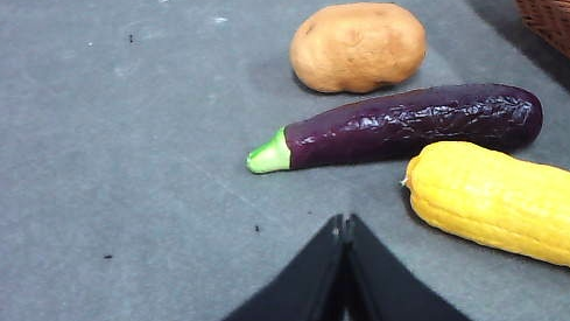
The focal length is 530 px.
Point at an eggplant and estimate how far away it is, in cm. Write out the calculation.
Location: (412, 125)
Edge pixels: (272, 136), (542, 113)
Apparent span = sqrt((542 - 272)^2 + (136 - 113)^2) = 271 px
Physical span: about 15.5 cm
Depth = focal length * physical span / apparent span = 530 * 15.5 / 271 = 30.3 cm
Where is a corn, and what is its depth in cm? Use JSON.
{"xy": [551, 213], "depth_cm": 22.7}
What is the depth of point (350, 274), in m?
0.106
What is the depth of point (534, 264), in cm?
24.9
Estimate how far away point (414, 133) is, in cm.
29.4
